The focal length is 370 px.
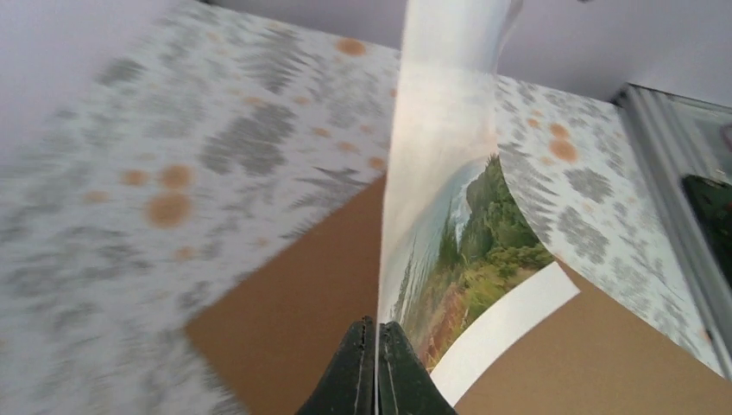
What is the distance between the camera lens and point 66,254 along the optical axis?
1.018 ft

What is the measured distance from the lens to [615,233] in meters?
0.43

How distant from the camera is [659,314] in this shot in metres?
0.37

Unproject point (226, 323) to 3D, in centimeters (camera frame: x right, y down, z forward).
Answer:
(-11.3, 9.4, 29.7)

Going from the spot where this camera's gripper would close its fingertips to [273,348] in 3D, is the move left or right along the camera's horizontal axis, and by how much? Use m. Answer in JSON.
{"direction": "left", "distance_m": 0.076}

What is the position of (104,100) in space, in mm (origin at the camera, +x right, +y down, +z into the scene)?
(-299, -120, 420)

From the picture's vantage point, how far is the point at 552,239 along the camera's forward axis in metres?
0.41

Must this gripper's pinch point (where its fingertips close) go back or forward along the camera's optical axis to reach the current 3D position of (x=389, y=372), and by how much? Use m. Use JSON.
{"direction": "back", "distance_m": 0.028}

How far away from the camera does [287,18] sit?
612 millimetres

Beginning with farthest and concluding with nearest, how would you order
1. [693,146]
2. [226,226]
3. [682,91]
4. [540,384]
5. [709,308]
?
[682,91]
[693,146]
[709,308]
[226,226]
[540,384]

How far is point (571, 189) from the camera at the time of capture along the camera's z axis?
46.0 cm

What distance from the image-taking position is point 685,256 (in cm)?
42.4

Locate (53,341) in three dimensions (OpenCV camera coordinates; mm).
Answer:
(-231, 99, 272)

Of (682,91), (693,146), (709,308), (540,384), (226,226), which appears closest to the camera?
(540,384)

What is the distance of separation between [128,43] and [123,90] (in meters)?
0.09

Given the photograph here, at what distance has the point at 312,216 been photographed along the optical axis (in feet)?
1.23

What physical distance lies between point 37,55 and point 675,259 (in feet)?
2.31

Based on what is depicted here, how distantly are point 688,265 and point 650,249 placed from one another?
42 mm

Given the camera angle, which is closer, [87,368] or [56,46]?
[87,368]

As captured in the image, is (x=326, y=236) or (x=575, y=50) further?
(x=575, y=50)

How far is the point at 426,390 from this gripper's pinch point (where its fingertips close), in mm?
37

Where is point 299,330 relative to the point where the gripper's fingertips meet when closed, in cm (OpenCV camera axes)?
(-5.7, 6.6, 20.8)

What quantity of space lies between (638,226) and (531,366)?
9.81 inches

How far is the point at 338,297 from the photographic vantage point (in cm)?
32.5

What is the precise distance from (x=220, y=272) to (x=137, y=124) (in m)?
0.21

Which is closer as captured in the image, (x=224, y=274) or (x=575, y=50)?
(x=224, y=274)

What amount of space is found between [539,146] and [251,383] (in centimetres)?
44.4
